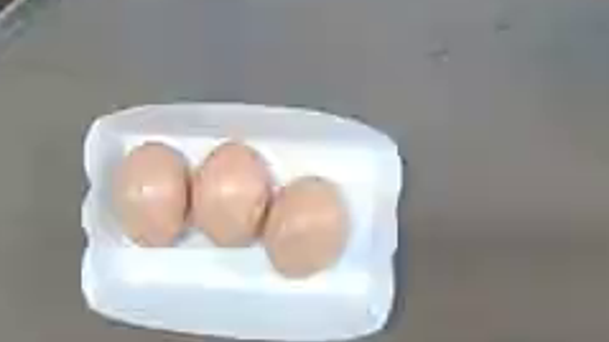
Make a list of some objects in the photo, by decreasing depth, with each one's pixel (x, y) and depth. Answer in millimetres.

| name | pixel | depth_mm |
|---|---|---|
| white plastic container | [192, 287] | 553 |
| brown egg | [307, 225] | 529 |
| brown egg | [230, 192] | 525 |
| brown egg | [149, 195] | 524 |

